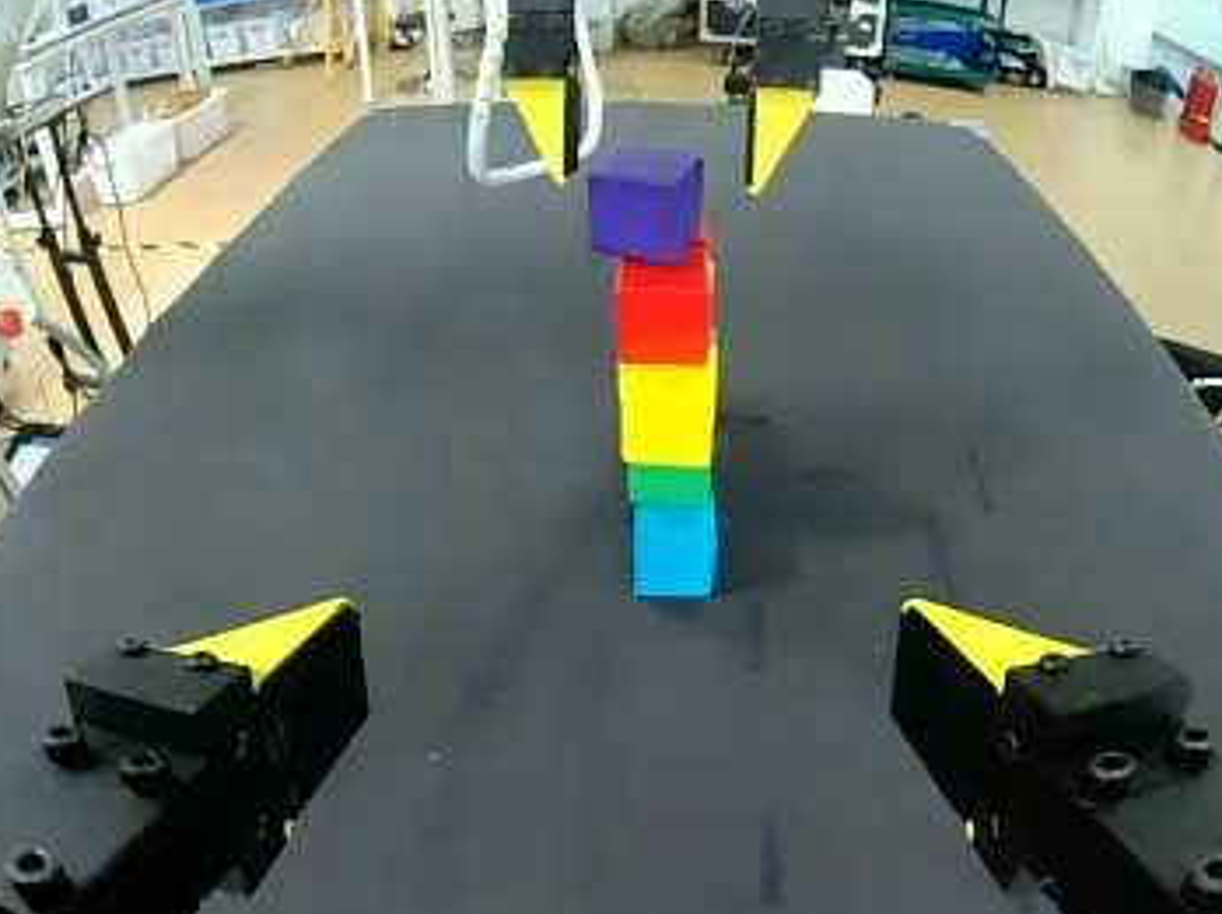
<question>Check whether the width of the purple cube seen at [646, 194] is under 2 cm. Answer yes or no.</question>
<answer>no</answer>
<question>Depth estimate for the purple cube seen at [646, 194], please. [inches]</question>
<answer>The camera sees the purple cube seen at [646, 194] at a depth of 8.9 in.</answer>
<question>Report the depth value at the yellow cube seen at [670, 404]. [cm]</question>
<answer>From the lens, the yellow cube seen at [670, 404] is about 24.1 cm away.</answer>
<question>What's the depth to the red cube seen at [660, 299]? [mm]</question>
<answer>The range from the camera to the red cube seen at [660, 299] is 232 mm.</answer>
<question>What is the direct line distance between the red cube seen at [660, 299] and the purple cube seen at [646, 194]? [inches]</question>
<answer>In the real scene, the red cube seen at [660, 299] and the purple cube seen at [646, 194] are separated by 1.3 in, point to point.</answer>
